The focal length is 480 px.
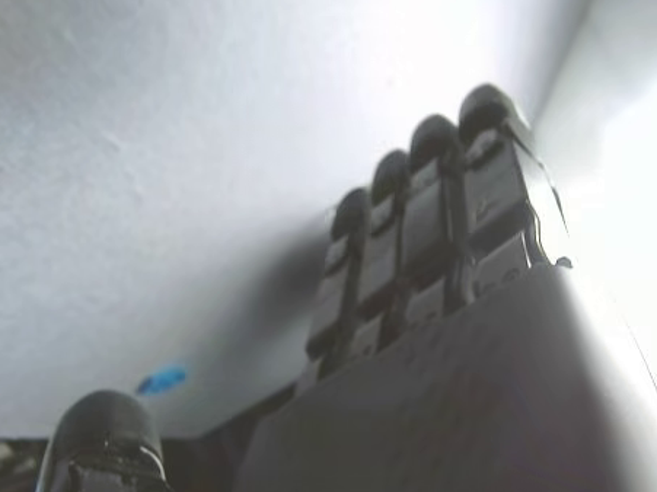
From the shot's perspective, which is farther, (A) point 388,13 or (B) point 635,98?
(B) point 635,98

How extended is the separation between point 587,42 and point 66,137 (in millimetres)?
388

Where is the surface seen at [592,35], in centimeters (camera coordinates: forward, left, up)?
(38.6, -21.3, 17.0)

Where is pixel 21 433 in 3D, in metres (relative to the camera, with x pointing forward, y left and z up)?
(0.455, 0.289, -0.177)

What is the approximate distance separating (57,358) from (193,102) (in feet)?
0.828

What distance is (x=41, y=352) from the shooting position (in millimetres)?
362

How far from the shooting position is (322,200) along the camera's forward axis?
39.4 centimetres

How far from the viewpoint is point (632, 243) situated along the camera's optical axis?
1.572ft

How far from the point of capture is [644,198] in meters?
0.433

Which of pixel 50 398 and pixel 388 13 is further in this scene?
pixel 50 398

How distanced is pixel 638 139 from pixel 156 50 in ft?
1.264

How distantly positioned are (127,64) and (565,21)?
1.090 ft

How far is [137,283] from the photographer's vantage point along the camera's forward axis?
0.353 metres

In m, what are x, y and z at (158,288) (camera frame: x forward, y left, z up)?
(0.376, 0.130, -0.034)

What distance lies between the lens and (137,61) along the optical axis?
0.707 feet

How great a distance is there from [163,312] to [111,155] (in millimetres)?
196

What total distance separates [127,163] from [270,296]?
0.272m

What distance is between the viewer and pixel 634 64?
0.366 metres

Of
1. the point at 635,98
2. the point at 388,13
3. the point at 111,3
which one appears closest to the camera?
the point at 111,3

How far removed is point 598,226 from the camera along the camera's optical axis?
1.675 ft

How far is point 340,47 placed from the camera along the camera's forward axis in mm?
271

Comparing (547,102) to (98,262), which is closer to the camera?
(98,262)

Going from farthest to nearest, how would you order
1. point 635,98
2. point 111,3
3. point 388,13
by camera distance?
1. point 635,98
2. point 388,13
3. point 111,3
